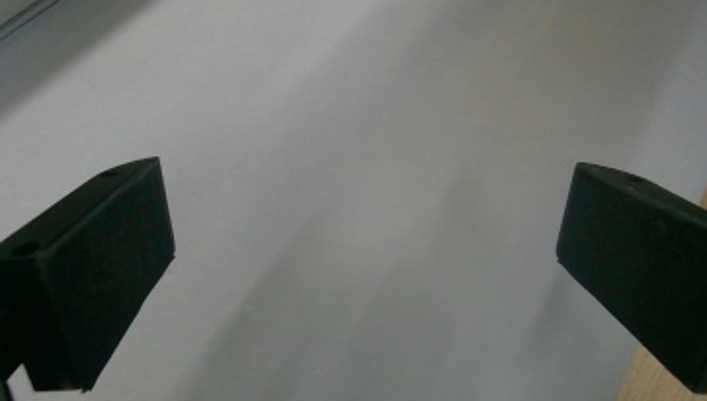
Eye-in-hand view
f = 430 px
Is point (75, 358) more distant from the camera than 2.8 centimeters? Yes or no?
Yes.
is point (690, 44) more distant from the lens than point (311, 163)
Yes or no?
Yes.
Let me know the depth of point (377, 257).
13.5 centimeters.
